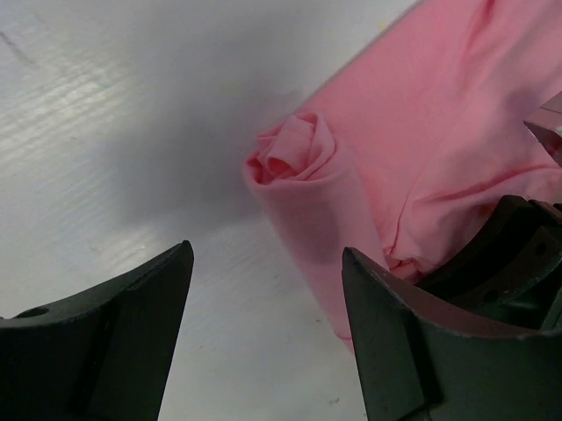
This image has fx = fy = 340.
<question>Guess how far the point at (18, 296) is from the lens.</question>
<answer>roughly 0.172 m</answer>
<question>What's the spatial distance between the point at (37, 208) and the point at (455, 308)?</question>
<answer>roughly 0.178 m</answer>
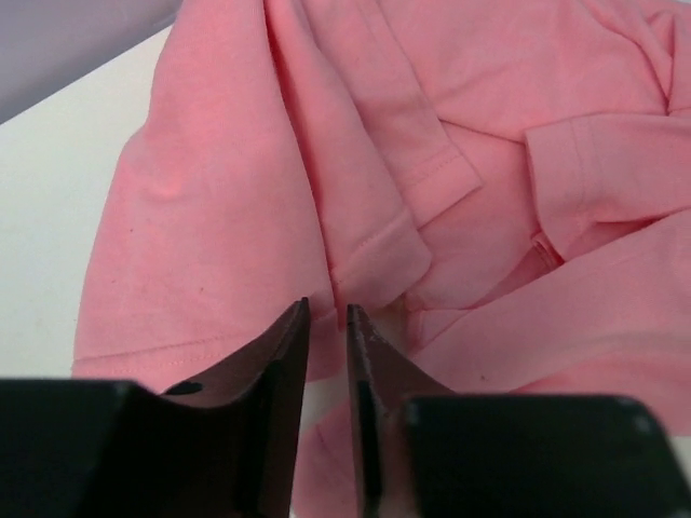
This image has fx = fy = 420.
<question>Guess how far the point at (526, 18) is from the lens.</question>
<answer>roughly 0.172 m</answer>
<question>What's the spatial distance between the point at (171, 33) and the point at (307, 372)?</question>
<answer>roughly 0.138 m</answer>
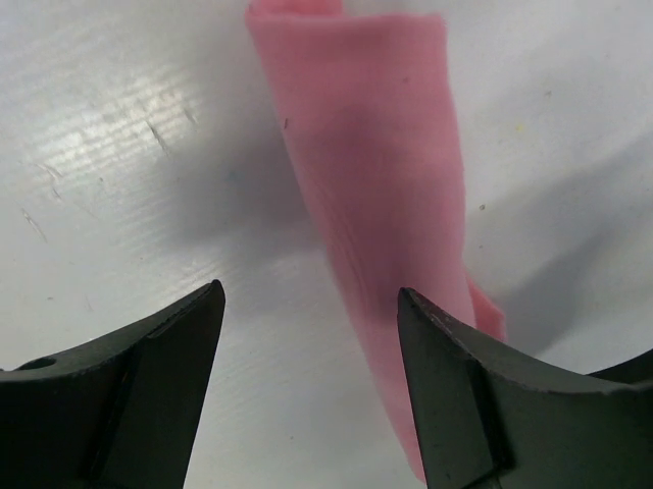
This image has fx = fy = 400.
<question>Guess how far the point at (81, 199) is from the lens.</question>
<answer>roughly 0.167 m</answer>
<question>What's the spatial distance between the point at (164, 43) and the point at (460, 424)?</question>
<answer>roughly 0.165 m</answer>
